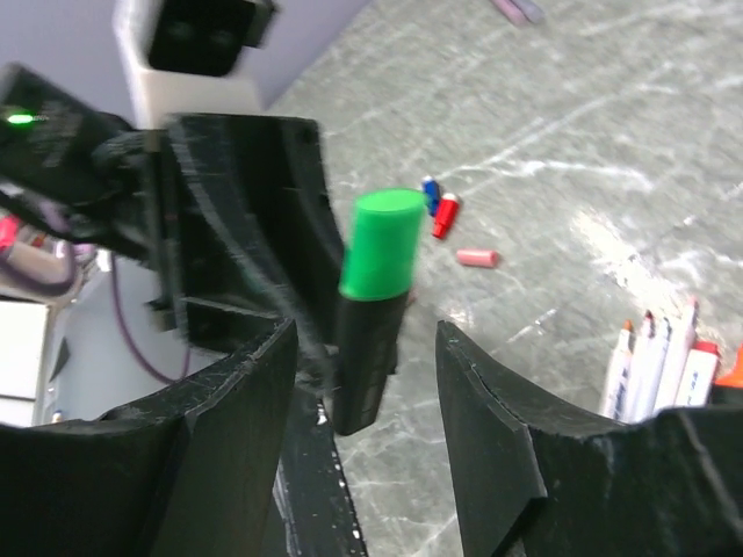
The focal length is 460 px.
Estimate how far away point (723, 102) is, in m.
0.300
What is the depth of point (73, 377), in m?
0.727
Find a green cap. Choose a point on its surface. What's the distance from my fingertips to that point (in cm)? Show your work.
Where the fingertips would meet: at (363, 332), depth ≈ 14.9 cm
Green cap: at (380, 255), depth ≈ 14.2 cm
Ahead = object depth - fingertip depth = 14.2 - 14.9 = -0.7 cm
Right of the fingertips ≈ 0.5 cm
Down from the fingertips ≈ -2.5 cm
Total distance = √(ahead² + right² + down²) = √((-0.7)² + 0.5² + (-2.5)²) = 2.6 cm
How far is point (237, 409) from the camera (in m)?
0.091
